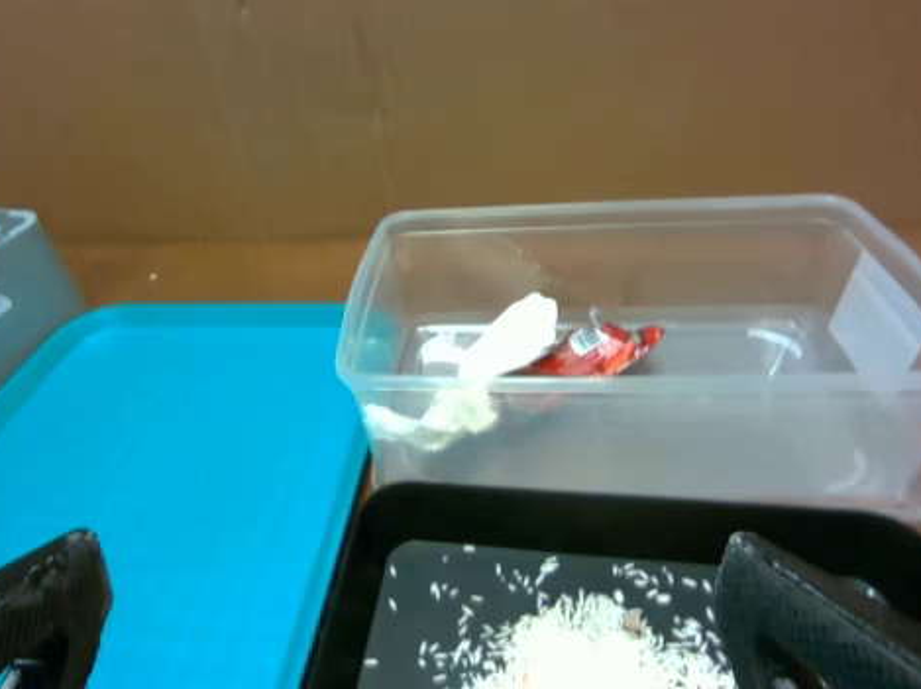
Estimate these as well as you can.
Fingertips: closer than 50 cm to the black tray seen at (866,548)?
Yes
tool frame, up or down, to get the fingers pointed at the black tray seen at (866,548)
Down
